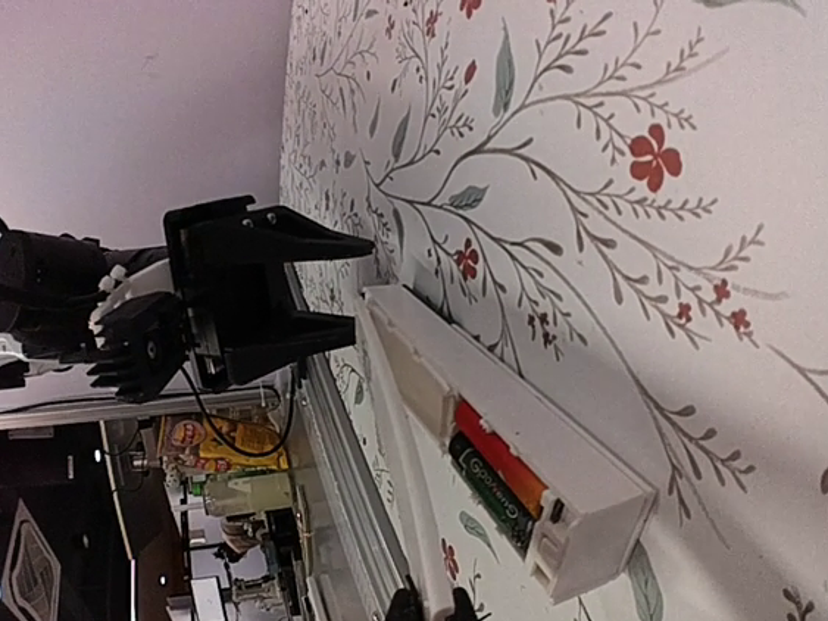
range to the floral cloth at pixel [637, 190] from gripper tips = 0.10 m
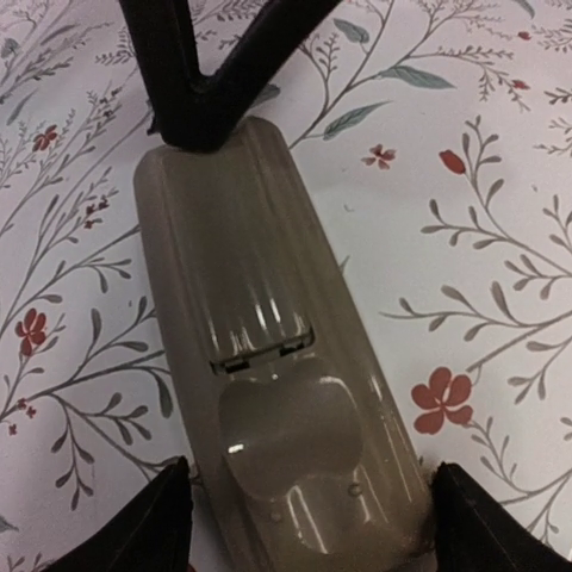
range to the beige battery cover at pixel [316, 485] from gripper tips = 0.02 m
